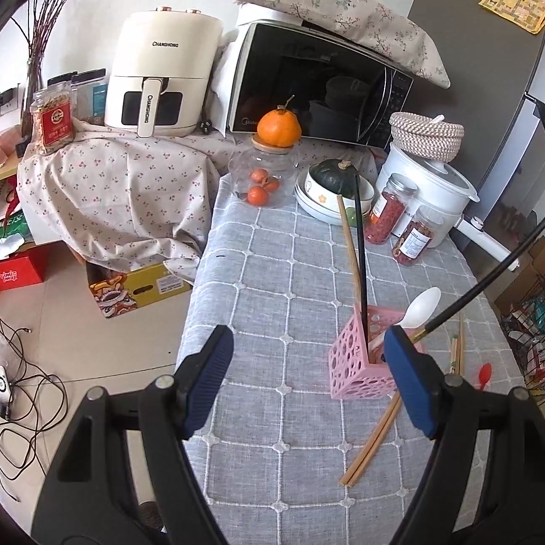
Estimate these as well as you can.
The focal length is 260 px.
**Question:** The green squash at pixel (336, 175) stays where it is. Does the long handle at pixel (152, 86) need to be moved left or right to reach it?
[1] right
[2] left
**Answer:** [1] right

**Question:** Going by the photo, to move the pink perforated utensil basket at pixel (355, 377) to where the long handle is, would you go right or left?
[1] right
[2] left
**Answer:** [2] left

**Question:** which direction in depth does the white spoon at pixel (424, 303) travel to get to the orange pumpkin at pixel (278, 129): farther from the camera or closer to it?
[1] farther
[2] closer
**Answer:** [1] farther

